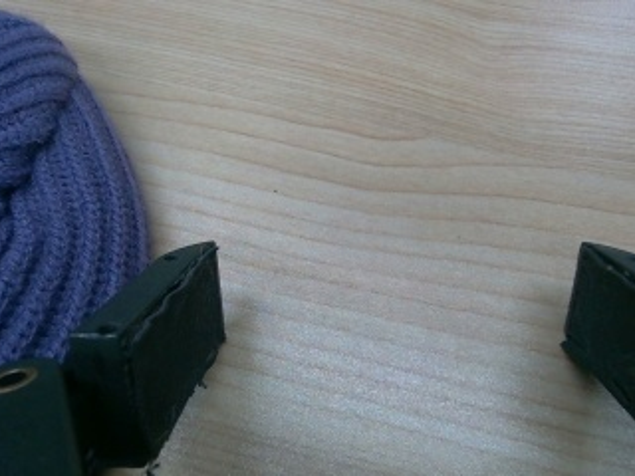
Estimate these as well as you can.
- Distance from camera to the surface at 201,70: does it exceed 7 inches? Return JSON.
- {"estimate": false}
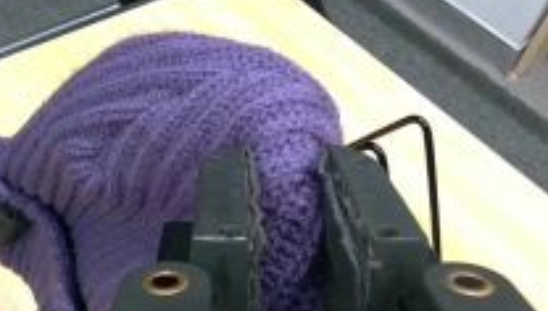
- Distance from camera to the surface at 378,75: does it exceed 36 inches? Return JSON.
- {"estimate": false}
